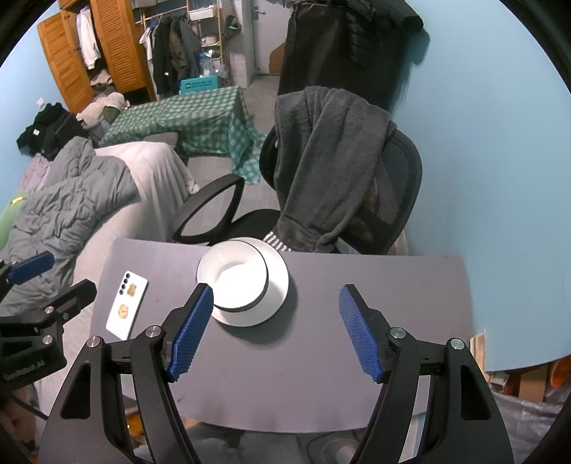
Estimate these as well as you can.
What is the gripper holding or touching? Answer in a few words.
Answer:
Nothing, the fingers are empty
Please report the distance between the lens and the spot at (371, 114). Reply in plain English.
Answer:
Somewhere near 397 mm.
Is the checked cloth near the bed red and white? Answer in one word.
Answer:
Green
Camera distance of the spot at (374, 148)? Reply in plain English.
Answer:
Looks like 423 mm.
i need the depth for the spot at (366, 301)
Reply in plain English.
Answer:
It's about 419 mm away.
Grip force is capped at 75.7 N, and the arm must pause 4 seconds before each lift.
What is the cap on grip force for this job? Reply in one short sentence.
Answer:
The grip force is capped at 75.7 N.
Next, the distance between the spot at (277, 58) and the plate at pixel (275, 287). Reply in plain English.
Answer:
About 2762 mm.
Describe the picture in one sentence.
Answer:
A robot with black and blue grippers faces a grey table with white dishes and a small white device on it, with an office chair, a bed and hanging clothes in the room behind.
